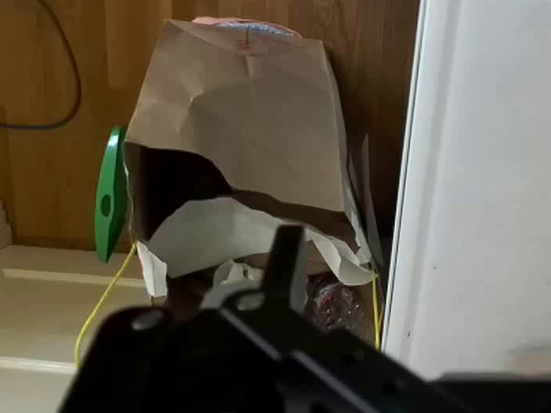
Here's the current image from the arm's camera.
Input: Would you say the spot at <27, 95> sits under 3000 millimetres away from the camera?
A: No
B: Yes
Output: B
Input: which one is more distant the spot at <273, 219> or the spot at <0, 319>
A: the spot at <273, 219>
B: the spot at <0, 319>
Output: B
Input: Which would the camera see as farther away: the spot at <543, 28> or the spot at <288, 206>?
A: the spot at <288, 206>
B: the spot at <543, 28>
Output: A
Input: Estimate the distance between the camera and the spot at <181, 89>.
A: 1042 millimetres
B: 631 millimetres
Output: B
